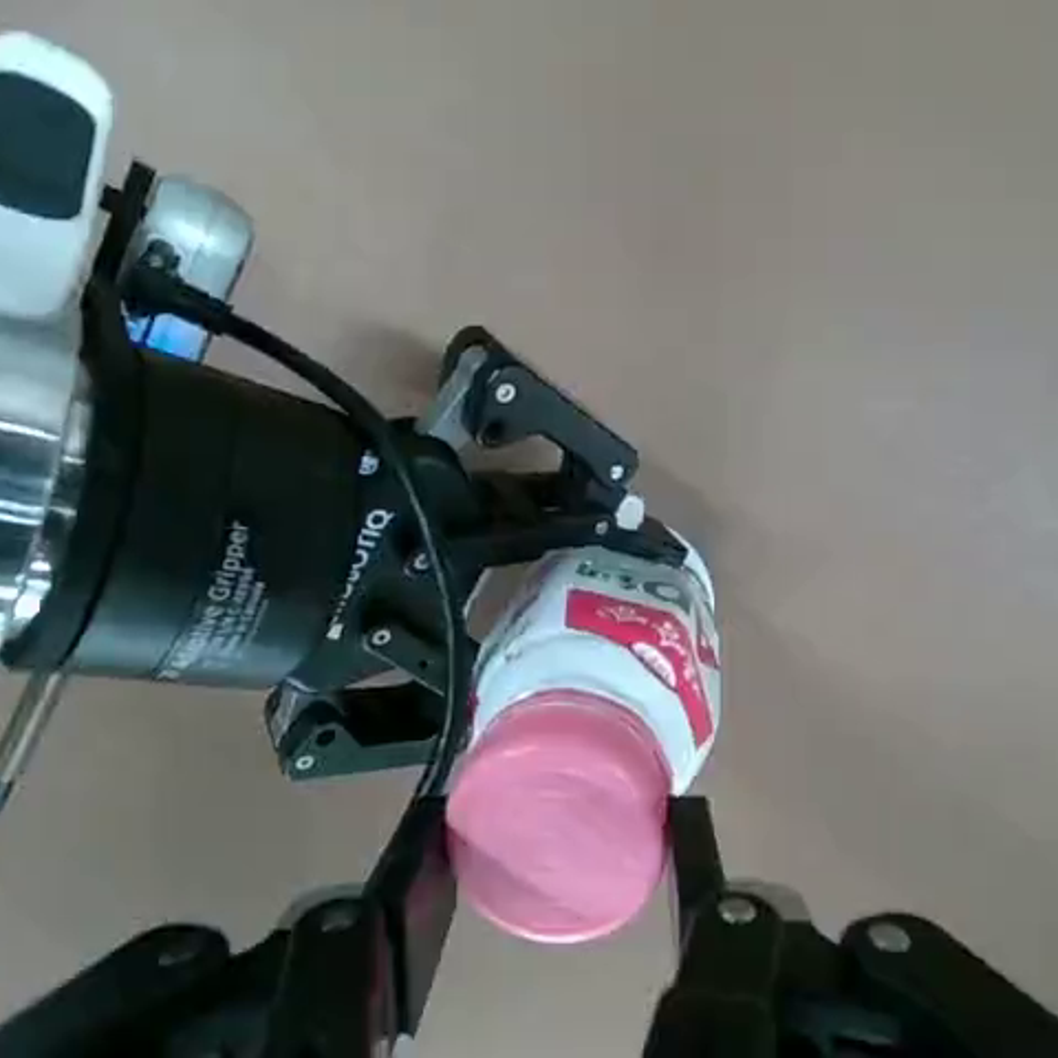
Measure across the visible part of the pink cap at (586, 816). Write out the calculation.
True span ~ 3.6 cm
Edge pixels: (448, 816), (664, 816)
Span in pixels = 664 - 448 = 216 px
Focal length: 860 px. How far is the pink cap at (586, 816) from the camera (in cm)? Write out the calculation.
Distance from the camera = focal length * true span / span in pixels = 860 * 3.6 / 216 = 14.3 cm
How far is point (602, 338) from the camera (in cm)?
32.9
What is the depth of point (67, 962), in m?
0.372
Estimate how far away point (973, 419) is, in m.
0.327
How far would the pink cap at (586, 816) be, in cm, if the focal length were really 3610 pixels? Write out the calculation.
Distance from the camera = focal length * true span / span in pixels = 3610 * 3.6 / 216 = 60.2 cm
